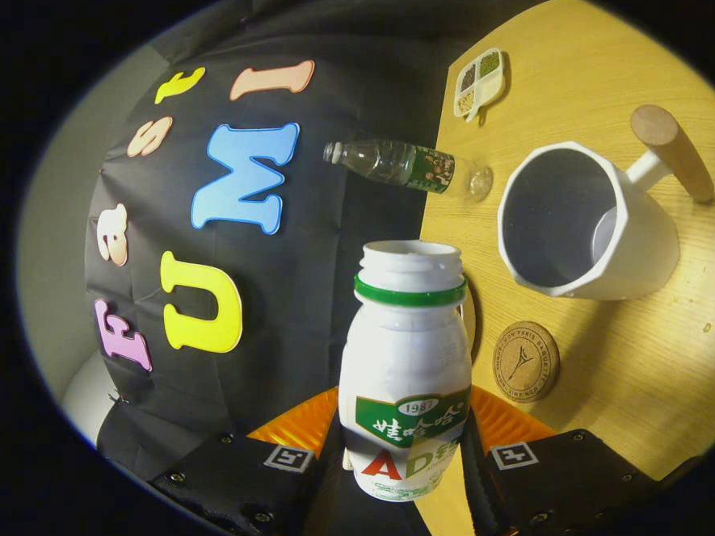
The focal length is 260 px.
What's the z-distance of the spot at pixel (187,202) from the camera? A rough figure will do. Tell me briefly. Maybe 25 inches.
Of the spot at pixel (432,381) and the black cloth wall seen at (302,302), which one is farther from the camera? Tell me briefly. The black cloth wall seen at (302,302), by depth.
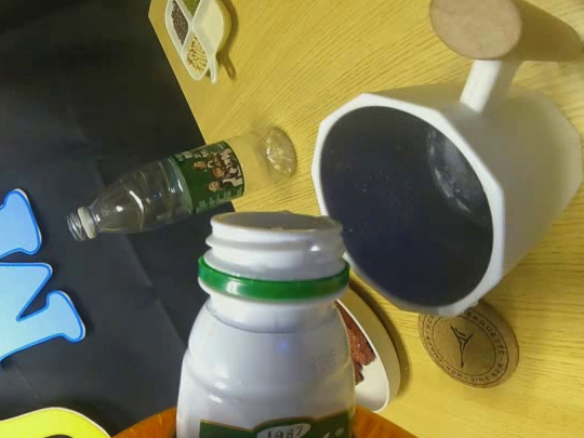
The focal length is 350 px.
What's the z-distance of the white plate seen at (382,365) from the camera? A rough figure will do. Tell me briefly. Maybe 12 inches.
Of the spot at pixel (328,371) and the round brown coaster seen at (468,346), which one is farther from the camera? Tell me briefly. The round brown coaster seen at (468,346), by depth.
